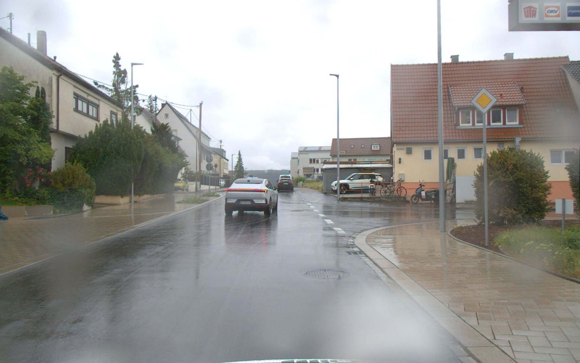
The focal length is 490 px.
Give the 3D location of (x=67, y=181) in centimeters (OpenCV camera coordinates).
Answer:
(-1033, 11, 2212)

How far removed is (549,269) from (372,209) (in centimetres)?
2669

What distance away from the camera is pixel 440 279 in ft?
24.0

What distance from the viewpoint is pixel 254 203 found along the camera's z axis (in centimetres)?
2022

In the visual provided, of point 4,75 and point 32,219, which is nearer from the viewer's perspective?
point 32,219

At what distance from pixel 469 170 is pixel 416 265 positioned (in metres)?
24.8

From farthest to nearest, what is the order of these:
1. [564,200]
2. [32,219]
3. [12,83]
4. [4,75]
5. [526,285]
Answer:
[4,75] > [12,83] > [32,219] > [564,200] > [526,285]

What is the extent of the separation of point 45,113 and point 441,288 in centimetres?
2094

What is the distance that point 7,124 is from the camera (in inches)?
844

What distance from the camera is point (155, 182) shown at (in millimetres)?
33992

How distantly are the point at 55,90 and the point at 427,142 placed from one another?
22.5 meters

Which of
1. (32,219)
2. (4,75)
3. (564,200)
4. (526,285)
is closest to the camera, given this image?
(526,285)

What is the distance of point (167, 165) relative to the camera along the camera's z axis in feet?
111

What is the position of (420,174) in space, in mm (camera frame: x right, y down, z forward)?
(8382, -240, 32396)

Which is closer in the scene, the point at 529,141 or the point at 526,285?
the point at 526,285

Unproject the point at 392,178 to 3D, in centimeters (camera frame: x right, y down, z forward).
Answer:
(714, 0, 3555)

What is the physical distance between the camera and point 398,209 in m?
31.5

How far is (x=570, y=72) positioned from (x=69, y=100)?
3204cm

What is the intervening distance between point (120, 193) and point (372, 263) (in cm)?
2145

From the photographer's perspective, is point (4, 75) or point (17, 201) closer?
point (17, 201)

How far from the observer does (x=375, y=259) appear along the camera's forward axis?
9.44 meters

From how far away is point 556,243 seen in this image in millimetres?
9231

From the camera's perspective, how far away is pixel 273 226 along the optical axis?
66.9ft
